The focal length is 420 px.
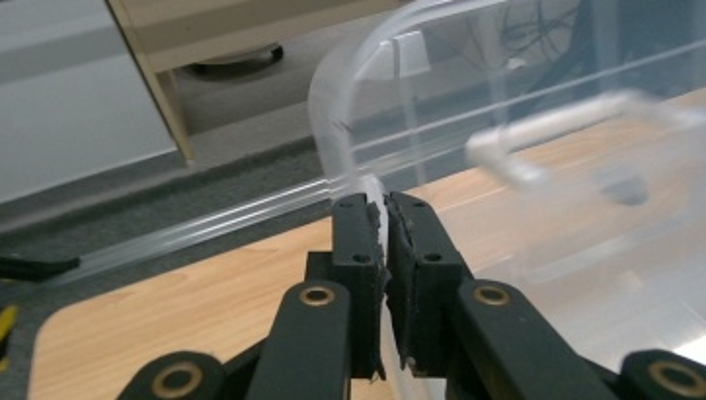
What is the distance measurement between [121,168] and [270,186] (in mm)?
476

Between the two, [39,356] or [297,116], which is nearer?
[39,356]

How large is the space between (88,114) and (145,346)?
1.065 metres

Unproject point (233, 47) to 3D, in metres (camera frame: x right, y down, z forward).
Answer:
(-0.355, -0.449, 1.238)

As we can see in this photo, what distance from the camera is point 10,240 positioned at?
1216 millimetres

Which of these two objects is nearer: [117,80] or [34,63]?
[34,63]

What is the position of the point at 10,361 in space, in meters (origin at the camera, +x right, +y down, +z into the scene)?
(-0.801, 0.379, 0.943)

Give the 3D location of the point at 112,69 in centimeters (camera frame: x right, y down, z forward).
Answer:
(-64.8, -35.1, 110.7)

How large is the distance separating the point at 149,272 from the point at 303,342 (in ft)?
4.000

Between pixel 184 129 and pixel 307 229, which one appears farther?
pixel 184 129

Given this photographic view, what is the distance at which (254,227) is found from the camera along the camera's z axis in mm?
1222

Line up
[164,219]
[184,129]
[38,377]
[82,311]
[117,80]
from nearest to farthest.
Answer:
[38,377]
[82,311]
[117,80]
[164,219]
[184,129]

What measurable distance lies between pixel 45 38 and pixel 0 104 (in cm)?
22.2

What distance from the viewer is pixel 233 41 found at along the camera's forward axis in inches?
48.30

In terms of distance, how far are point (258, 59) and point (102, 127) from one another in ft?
2.640

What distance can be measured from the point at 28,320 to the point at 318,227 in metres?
1.025

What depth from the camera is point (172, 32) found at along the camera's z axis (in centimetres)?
114.0

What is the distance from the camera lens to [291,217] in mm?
1240

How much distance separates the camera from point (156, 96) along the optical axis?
3.990ft

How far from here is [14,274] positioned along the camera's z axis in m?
1.038

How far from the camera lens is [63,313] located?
1.181 ft

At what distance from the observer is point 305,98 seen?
1614 millimetres

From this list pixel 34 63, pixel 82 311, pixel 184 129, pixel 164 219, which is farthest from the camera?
pixel 184 129
